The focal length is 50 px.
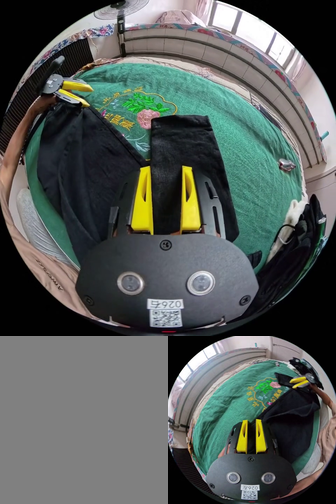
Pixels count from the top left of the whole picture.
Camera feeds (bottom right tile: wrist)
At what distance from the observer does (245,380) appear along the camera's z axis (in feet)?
0.789

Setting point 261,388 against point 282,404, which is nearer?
point 282,404

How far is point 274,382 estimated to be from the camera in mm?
226

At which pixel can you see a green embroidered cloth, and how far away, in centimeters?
(225, 406), 22.4 centimeters

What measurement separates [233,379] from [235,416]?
0.264 m

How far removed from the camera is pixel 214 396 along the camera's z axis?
0.233 meters

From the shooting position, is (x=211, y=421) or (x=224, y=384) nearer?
(x=211, y=421)

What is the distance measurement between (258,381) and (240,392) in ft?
0.426

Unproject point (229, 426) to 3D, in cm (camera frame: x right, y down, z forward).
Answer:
(-9.7, 2.3, 19.3)

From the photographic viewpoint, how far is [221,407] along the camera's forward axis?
8.70 inches

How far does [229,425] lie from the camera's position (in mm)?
195

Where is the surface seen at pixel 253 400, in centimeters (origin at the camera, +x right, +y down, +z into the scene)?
(0.6, -9.2, 21.3)

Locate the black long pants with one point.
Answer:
[294, 418]

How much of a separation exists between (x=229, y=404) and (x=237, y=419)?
97 millimetres

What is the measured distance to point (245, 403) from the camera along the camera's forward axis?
0.699 ft

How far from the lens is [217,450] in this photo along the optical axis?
0.580ft

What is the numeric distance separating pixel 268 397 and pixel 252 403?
0.269 ft

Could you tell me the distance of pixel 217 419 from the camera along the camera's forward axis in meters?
0.216
